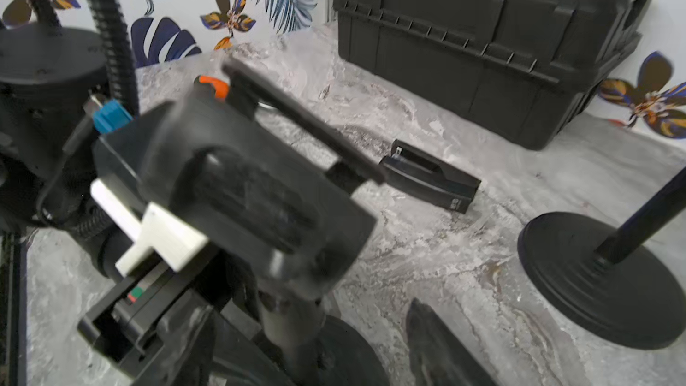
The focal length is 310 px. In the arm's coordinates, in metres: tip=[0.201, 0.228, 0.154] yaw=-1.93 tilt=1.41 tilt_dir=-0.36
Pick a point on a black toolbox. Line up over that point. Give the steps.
Black toolbox: at (501, 37)
Going straight down, the gripper lands at: (316, 324)
Error right in the image ≈ 0.227 m
Error up in the image ≈ 0.342 m
Image right, in the arm's axes = (cos(yaw), sin(yaw)) = (cos(-1.93), sin(-1.93)) = (-0.352, -0.936)
Image up, in the arm's axes = (-sin(yaw), cos(yaw)) = (0.936, -0.352)
Move = error right * image right + error up * image up = 0.227 * (-0.352, -0.936) + 0.342 * (0.936, -0.352) = (0.240, -0.333) m
Goal = tip + move = (0.201, 0.228) + (0.240, -0.333) = (0.441, -0.105) m
Distance to move = sqrt(0.240^2 + (-0.333)^2) = 0.410 m
Lined up to begin with (within 0.02 m)? 0.410 >= 0.02, so no
